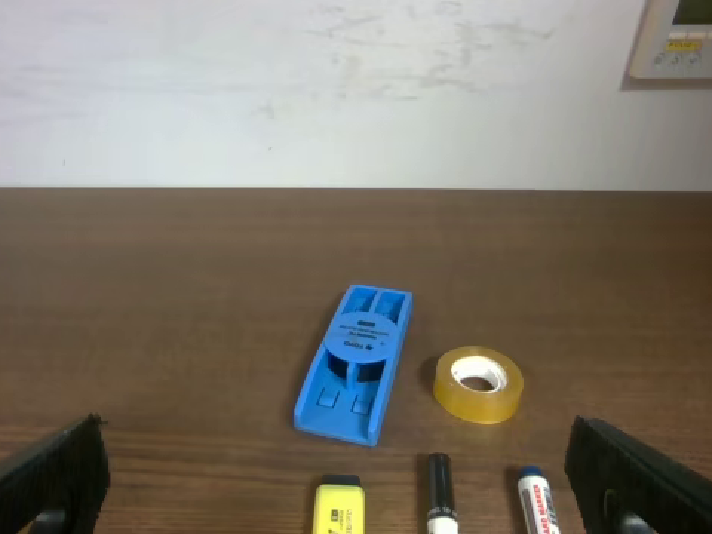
- Say whether the spot at (37, 251) sits closer to the lens than the spot at (381, 117) does.
- yes
- I'd like the distance from the camera to the spot at (482, 376). Roughly is fine.
- around 34 cm
- depth from camera for the spot at (284, 223)
Roughly is fine.
- around 54 cm
- Range to the spot at (313, 165)? Roughly is fine.
- around 61 cm
